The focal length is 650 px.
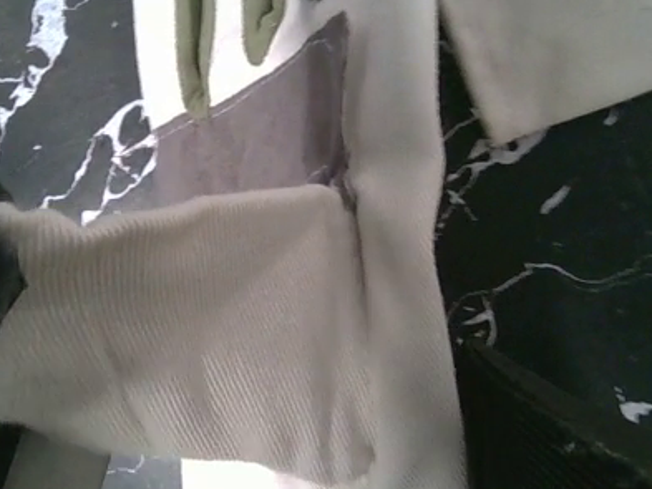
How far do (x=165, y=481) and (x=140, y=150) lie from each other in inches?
4.66

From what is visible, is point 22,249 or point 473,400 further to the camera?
point 473,400

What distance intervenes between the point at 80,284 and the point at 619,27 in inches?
6.46

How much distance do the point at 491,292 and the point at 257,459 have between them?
0.11 meters

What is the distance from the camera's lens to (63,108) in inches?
9.01

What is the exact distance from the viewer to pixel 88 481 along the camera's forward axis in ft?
0.41

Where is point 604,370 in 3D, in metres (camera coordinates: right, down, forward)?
(0.083, 0.038, 0.196)

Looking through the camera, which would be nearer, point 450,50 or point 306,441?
point 306,441

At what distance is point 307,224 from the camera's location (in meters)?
0.11

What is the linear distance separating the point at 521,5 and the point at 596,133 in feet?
0.14

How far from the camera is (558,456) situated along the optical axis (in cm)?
9.5

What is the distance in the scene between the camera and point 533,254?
19.8 cm

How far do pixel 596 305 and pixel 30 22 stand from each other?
0.697 ft

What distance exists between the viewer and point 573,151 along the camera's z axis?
0.19m

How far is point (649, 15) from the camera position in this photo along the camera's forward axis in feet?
0.59

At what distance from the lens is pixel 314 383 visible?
11.2 centimetres

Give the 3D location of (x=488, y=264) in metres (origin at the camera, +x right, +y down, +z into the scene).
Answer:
(0.050, 0.006, 0.201)

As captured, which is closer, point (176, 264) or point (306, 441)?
point (176, 264)

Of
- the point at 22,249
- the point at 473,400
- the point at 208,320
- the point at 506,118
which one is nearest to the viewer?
the point at 22,249

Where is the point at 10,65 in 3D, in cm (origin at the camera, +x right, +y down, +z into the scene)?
(-11.4, -6.5, 23.3)

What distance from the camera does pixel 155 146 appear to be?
221mm

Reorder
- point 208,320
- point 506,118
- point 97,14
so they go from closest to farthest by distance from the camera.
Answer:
point 208,320
point 506,118
point 97,14

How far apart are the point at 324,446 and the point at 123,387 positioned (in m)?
0.04
